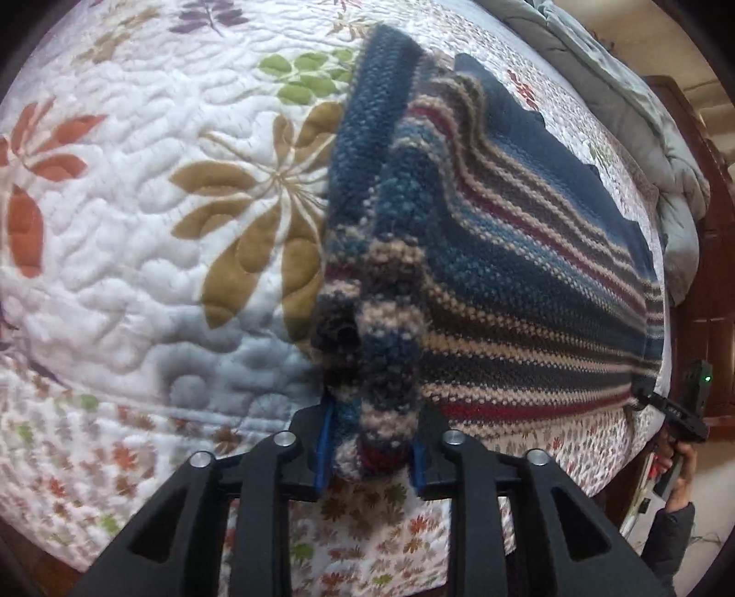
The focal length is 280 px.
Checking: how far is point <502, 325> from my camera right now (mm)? Point <502, 325> sits about 137mm away.
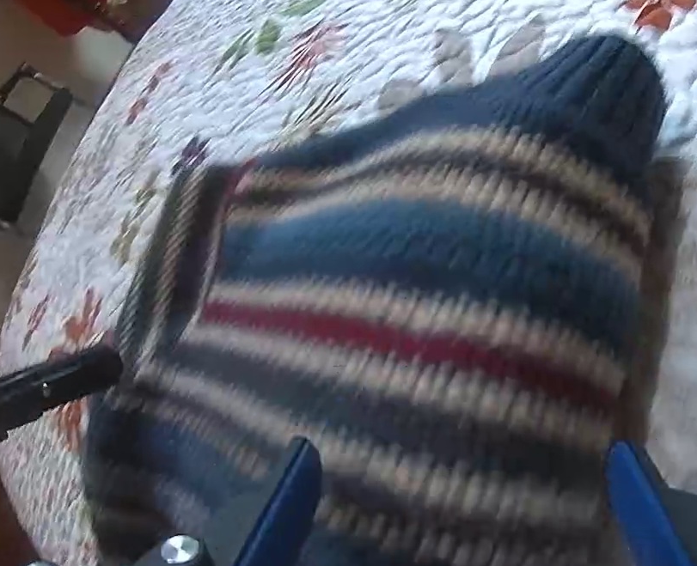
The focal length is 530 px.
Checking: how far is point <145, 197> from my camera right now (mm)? Point <145, 197> sits about 527mm away.
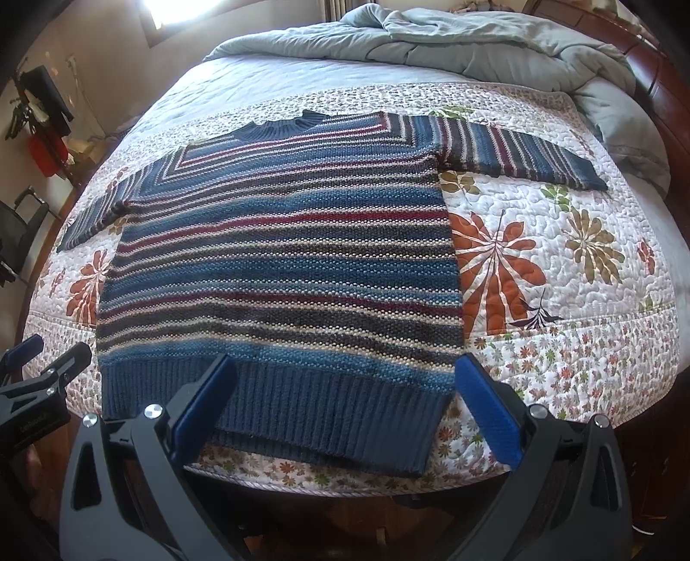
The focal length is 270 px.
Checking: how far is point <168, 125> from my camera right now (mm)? Point <168, 125> sits about 594mm away.
